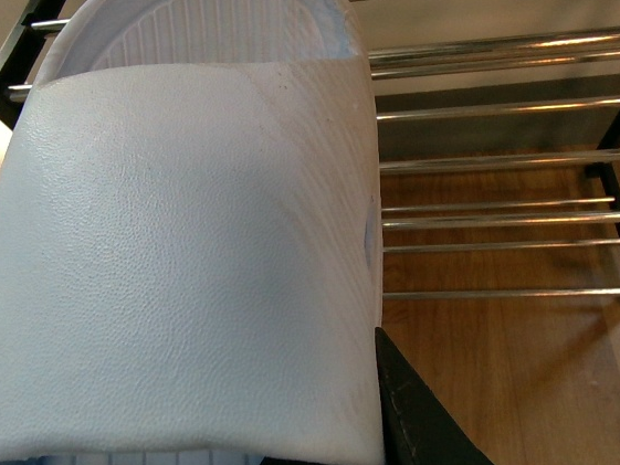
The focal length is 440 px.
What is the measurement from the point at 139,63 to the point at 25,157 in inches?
1.53

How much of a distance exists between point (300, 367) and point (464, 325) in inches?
19.48

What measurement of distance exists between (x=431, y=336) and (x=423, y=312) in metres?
0.031

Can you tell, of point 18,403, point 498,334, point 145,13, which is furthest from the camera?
point 498,334

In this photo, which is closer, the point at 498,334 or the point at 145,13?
the point at 145,13

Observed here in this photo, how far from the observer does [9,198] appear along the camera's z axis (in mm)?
78

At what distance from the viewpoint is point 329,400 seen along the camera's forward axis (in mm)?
68

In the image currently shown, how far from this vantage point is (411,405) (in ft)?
0.226

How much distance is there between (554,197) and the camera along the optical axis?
57.8 cm

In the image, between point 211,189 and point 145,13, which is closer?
point 211,189

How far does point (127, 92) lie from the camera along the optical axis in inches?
3.12

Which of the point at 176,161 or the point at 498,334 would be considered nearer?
the point at 176,161

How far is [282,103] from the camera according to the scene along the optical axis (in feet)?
0.256

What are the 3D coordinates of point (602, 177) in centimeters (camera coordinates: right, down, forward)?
(39.2, -7.4, 57.5)

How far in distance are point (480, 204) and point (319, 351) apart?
560 millimetres

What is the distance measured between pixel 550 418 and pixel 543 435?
0.068 feet

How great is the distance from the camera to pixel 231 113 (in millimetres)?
75

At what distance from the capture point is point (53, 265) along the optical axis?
6.9 cm

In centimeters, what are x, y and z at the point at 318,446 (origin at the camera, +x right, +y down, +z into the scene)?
(0.1, 3.0, 6.0)

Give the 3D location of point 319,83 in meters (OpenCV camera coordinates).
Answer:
(0.002, -0.028, 0.083)

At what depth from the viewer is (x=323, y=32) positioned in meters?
0.105

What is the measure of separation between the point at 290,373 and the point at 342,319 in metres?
0.014

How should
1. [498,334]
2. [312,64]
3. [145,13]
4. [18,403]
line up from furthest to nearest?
[498,334] → [145,13] → [312,64] → [18,403]
